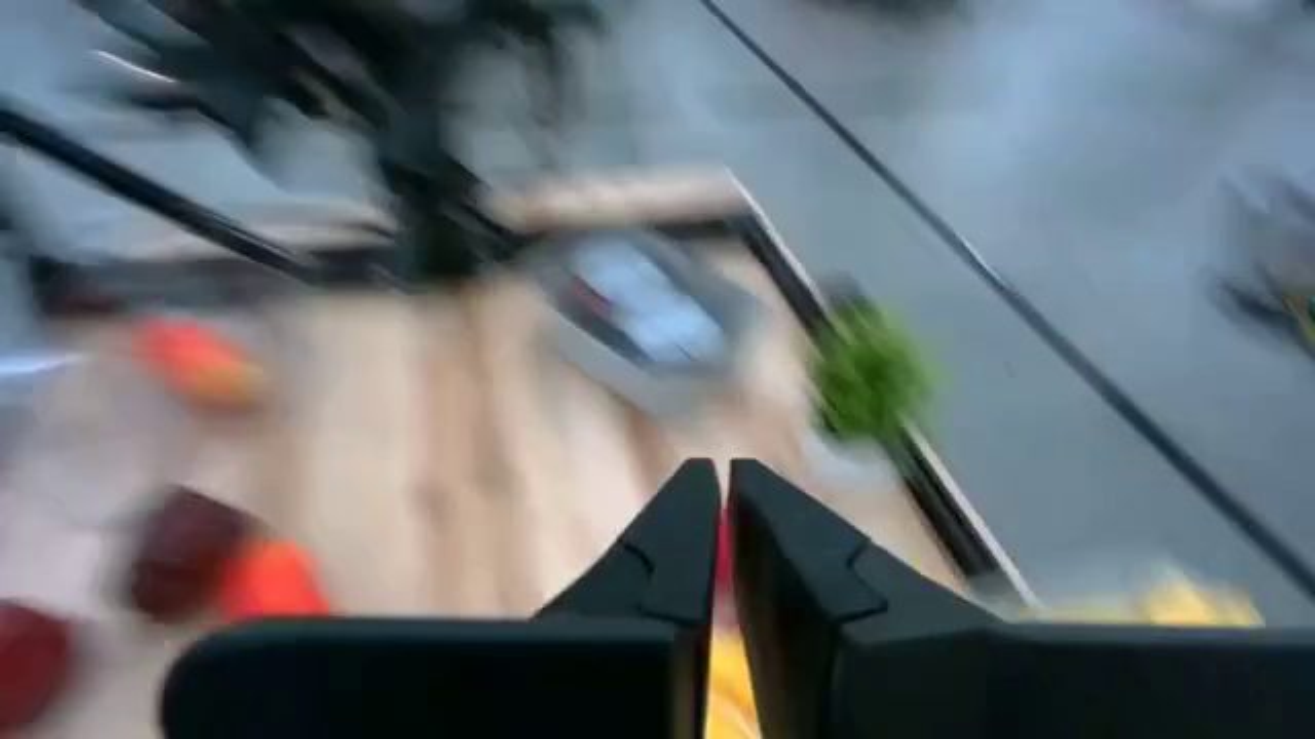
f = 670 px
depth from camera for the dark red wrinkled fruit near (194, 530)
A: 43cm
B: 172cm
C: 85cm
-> A: 43cm
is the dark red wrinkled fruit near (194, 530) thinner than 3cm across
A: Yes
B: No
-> B: No
